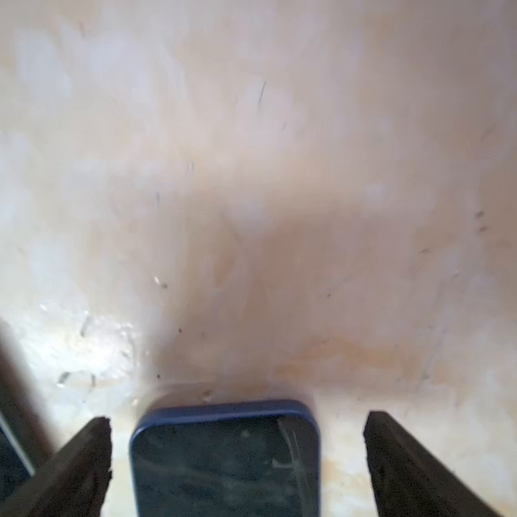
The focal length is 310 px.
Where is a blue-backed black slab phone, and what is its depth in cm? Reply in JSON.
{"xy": [225, 463], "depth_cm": 11.9}
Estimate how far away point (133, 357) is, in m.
0.117
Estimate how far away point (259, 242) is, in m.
0.112
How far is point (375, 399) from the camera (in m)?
0.125
